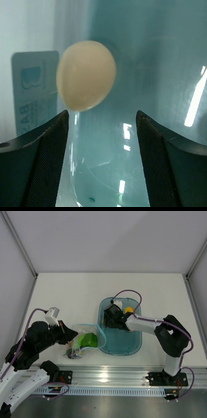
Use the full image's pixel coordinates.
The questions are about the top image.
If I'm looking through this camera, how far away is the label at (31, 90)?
Roughly 12.5 cm
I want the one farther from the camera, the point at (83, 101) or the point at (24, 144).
The point at (83, 101)
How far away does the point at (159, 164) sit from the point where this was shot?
Roughly 9.1 cm
